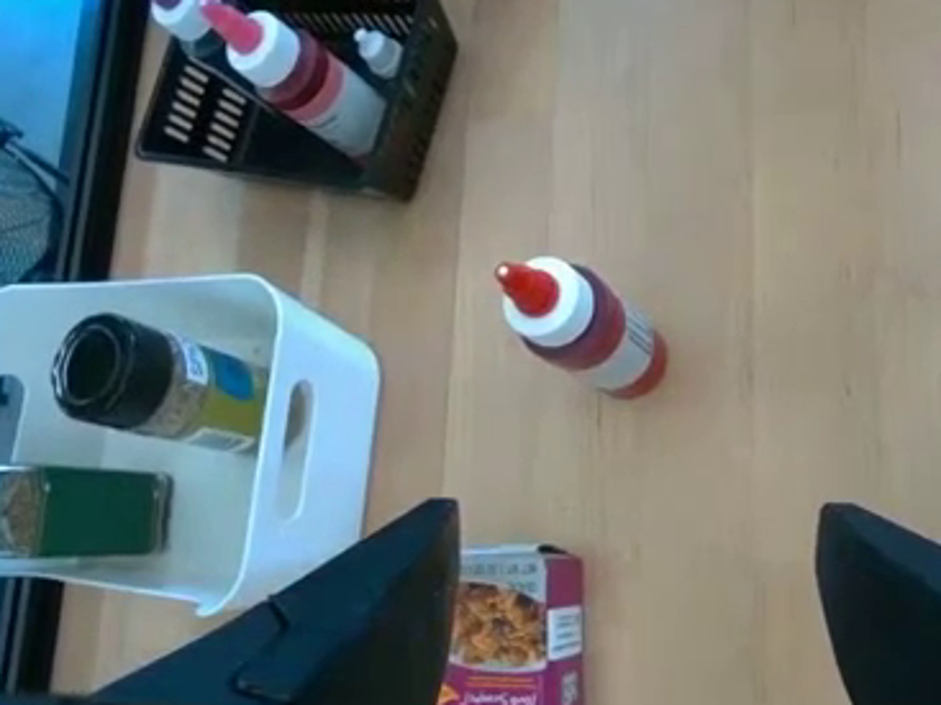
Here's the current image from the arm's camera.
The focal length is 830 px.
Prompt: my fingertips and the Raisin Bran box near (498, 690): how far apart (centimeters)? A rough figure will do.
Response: 22 cm

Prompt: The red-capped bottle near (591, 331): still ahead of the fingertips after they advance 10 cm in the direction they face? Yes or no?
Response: Yes

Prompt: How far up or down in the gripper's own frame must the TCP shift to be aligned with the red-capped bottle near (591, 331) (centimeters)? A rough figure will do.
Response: Down by 2 cm

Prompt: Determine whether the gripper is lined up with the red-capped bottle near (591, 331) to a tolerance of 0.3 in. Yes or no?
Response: No

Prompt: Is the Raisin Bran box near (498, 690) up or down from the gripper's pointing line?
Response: Down

